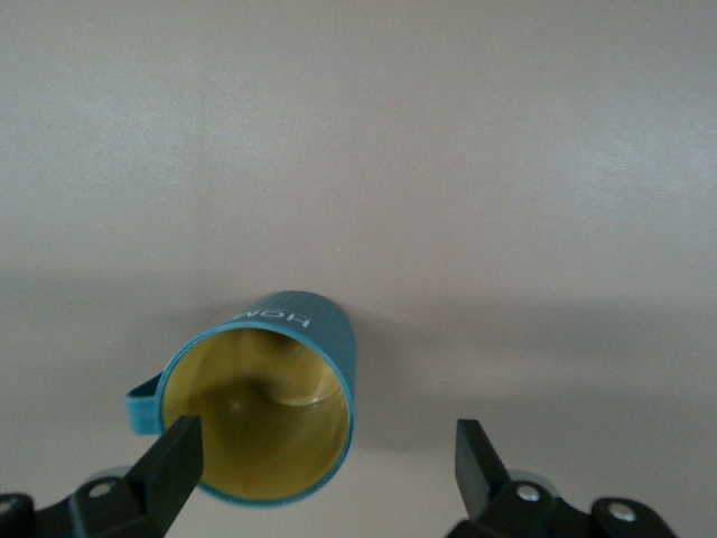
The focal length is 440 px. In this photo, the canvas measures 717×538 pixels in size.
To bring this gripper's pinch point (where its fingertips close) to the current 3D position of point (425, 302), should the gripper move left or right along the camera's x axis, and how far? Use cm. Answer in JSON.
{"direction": "right", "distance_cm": 5.0}

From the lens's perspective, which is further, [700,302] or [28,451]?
[28,451]

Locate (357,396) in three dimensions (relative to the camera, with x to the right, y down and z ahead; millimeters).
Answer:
(-2, 79, 274)

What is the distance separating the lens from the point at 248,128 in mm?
256

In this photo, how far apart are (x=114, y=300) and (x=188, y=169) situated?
0.315 feet

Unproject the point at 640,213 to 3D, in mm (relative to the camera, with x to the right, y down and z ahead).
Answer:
(164, -34, 253)

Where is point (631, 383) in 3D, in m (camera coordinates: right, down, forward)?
(0.167, 0.070, 0.266)

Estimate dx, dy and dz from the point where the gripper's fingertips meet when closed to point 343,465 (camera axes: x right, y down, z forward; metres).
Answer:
(-0.001, 0.067, 0.117)

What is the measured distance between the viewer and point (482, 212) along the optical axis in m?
0.257

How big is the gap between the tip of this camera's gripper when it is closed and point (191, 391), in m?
0.083

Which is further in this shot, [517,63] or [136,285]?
[136,285]

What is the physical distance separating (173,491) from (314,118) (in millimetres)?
202

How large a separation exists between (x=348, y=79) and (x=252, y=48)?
0.059 m

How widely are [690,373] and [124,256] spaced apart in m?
0.357

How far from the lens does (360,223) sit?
10.26 inches

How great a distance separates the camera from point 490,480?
11.3cm

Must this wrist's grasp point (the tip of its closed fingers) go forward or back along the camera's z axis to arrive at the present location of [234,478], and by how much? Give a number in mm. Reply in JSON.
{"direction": "forward", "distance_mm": 31}

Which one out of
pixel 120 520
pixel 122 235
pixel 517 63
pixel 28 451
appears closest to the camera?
pixel 120 520

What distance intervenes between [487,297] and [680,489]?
0.576ft

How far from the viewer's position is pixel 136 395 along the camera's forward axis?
0.651 feet

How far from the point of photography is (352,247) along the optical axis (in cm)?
26.3

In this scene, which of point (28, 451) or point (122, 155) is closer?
point (122, 155)

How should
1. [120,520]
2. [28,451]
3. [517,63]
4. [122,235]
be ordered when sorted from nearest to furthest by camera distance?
[120,520] < [517,63] < [122,235] < [28,451]

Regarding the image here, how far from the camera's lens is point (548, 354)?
0.266 metres

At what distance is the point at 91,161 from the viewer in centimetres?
26.3

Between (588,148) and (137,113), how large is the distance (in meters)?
0.268

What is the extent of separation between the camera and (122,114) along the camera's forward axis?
0.848ft
